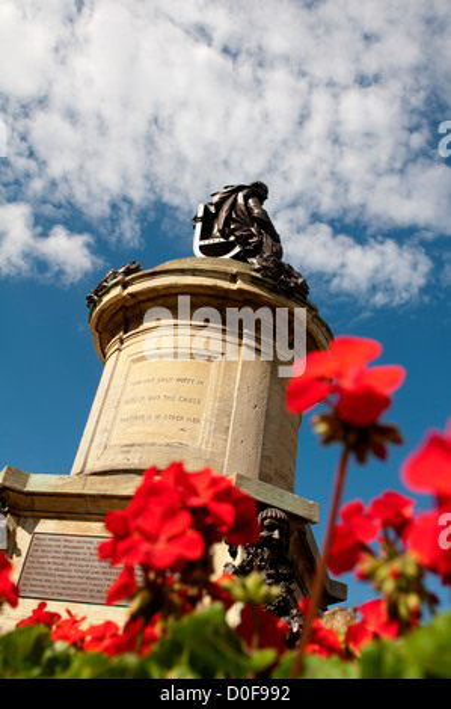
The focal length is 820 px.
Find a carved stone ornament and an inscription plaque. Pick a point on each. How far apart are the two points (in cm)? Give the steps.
Carved stone ornament: pixel (273, 567), depth ≈ 445.1 cm
Inscription plaque: pixel (65, 569), depth ≈ 453.1 cm
Offset across the image ≈ 114.0 cm
Depth offset = 453.1 − 445.1 = 8.0 cm
Total distance = √(offset across the image² + depth offset²) = √(114.0² + 8.0²) = 114.3 cm
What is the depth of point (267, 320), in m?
5.956
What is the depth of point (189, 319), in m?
5.854
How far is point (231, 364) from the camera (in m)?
5.630
